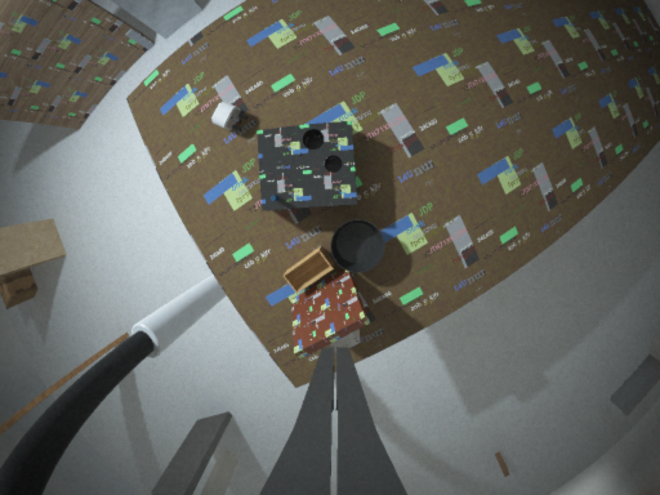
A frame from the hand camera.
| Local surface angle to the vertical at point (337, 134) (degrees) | 90° |
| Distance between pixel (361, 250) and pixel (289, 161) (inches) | 7.0 in |
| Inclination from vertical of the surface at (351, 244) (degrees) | 90° |
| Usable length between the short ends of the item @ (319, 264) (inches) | 2.7 in |
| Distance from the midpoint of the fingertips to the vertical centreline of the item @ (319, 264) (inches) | 2.8 in |
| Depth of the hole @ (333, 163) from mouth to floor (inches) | 1.6 in |
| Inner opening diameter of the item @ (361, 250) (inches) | 3.1 in |
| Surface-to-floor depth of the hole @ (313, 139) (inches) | 1.7 in |
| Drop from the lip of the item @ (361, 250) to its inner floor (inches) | 1.1 in |
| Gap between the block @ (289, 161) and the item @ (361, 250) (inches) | 0.9 in |
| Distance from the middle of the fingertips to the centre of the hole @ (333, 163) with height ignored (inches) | 4.8 in |
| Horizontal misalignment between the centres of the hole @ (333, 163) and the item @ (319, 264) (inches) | 6.6 in |
